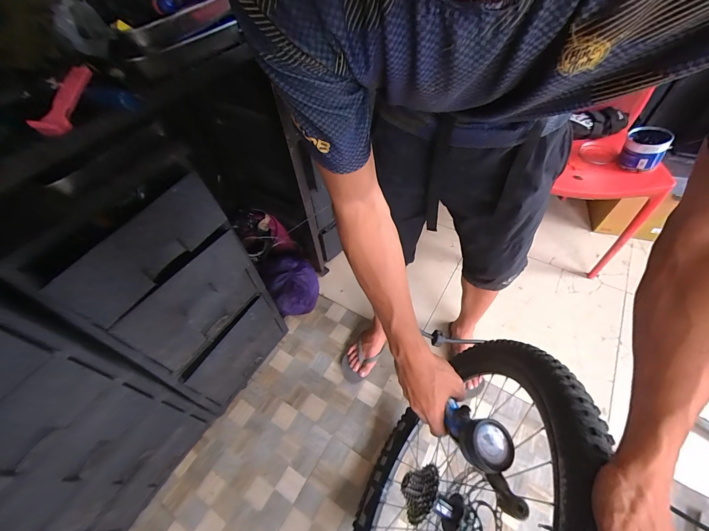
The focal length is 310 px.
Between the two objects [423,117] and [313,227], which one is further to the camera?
[313,227]

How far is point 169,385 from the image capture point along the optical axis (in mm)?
775

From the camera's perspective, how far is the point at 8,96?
40.3 cm

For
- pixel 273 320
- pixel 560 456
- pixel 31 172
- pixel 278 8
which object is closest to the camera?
pixel 278 8

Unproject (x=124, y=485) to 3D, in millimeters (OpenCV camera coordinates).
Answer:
(-585, 560, 780)

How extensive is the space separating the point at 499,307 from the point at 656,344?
2.964 ft

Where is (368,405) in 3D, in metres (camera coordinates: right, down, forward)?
(0.045, 0.461, 1.007)

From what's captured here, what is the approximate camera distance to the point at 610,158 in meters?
0.988

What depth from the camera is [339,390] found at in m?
1.041

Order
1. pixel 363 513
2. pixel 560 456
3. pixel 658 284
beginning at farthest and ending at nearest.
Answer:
1. pixel 363 513
2. pixel 560 456
3. pixel 658 284

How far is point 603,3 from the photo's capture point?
183mm

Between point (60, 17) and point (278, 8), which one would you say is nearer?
point (278, 8)

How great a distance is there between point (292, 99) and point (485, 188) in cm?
42.8

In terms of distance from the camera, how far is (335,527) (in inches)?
32.44

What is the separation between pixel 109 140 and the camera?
0.511 metres

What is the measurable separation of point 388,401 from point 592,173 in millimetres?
993

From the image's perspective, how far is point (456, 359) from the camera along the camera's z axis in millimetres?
778

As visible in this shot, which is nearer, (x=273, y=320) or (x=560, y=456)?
(x=560, y=456)

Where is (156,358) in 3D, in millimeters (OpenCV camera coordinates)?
(-475, 222, 733)

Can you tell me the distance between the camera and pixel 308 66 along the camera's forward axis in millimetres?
248

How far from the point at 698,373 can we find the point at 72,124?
2.617 feet

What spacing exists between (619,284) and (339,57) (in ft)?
4.748

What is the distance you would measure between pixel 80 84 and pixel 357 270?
503 millimetres
